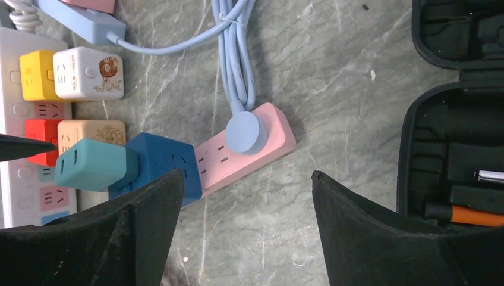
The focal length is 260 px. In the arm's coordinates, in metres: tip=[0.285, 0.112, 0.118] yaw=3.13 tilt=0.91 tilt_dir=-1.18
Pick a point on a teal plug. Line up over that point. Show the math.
Teal plug: at (97, 165)
Spot straight below the gripper: (303, 155)
Gap right in the image: about -0.112 m
Gap up in the image: about 0.000 m
Image right, in the arm's axes = (cos(yaw), sin(yaw)) = (cos(3.13), sin(3.13)) = (-1.000, 0.012)
Image up, in the arm's axes = (-sin(yaw), cos(yaw)) = (-0.012, -1.000)
Move = gap right * image right + gap up * image up = -0.112 * (-1.000, 0.012) + 0.000 * (-0.012, -1.000) = (0.112, -0.001) m
Goal = tip + move = (0.285, 0.112) + (0.112, -0.001) = (0.397, 0.111) m
Length of the move = sqrt(0.112^2 + (-0.001)^2) = 0.112 m
Already lined up (within 0.02 m)? 0.112 >= 0.02, so no
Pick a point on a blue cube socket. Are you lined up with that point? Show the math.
Blue cube socket: at (167, 155)
Spot straight below the gripper: (303, 155)
Gap right in the image: about -0.103 m
Gap up in the image: about 0.002 m
Image right, in the arm's axes = (cos(yaw), sin(yaw)) = (cos(3.13), sin(3.13)) = (-1.000, 0.012)
Image up, in the arm's axes = (-sin(yaw), cos(yaw)) = (-0.012, -1.000)
Move = gap right * image right + gap up * image up = -0.103 * (-1.000, 0.012) + 0.002 * (-0.012, -1.000) = (0.103, -0.003) m
Goal = tip + move = (0.285, 0.112) + (0.103, -0.003) = (0.388, 0.109) m
Length of the move = sqrt(0.103^2 + (-0.003)^2) = 0.103 m
Lined up (within 0.02 m)? 0.103 >= 0.02, so no
